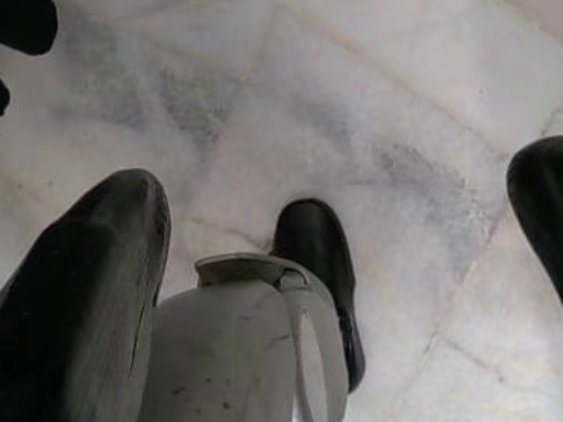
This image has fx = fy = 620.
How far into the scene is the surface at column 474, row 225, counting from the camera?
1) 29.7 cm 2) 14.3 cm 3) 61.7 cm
3
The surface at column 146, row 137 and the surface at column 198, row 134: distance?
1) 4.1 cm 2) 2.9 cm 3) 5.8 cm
3
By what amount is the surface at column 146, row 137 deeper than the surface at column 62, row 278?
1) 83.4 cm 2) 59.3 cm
2
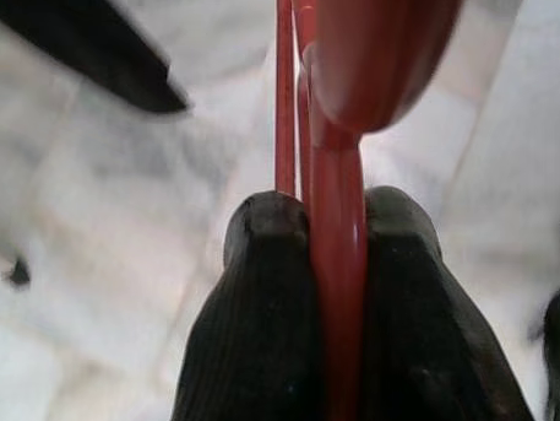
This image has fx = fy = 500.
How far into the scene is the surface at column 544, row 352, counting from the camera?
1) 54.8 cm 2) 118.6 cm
1
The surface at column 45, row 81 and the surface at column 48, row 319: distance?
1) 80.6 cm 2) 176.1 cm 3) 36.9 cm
3
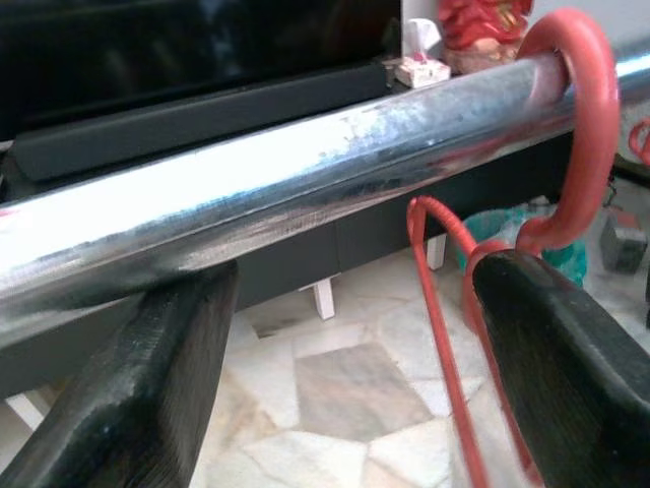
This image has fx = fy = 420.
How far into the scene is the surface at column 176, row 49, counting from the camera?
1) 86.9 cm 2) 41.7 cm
1
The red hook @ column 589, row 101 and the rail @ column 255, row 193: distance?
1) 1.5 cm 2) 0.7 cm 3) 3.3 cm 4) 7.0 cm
4
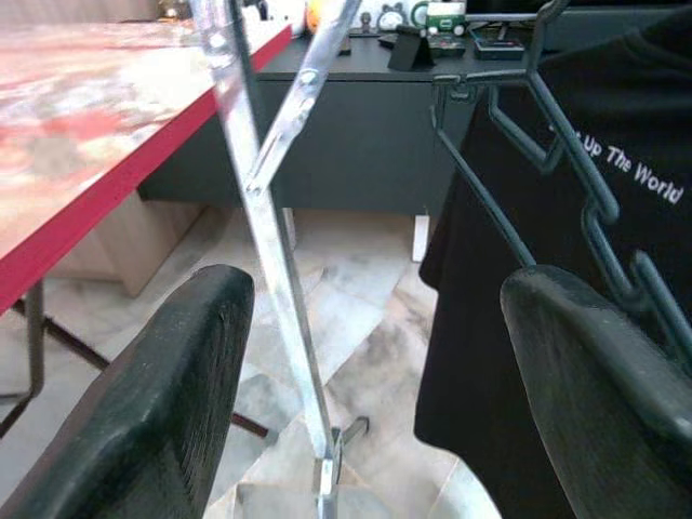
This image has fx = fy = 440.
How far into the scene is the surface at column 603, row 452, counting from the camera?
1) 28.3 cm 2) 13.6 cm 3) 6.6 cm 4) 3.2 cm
3
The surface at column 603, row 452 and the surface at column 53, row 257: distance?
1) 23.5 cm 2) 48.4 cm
1
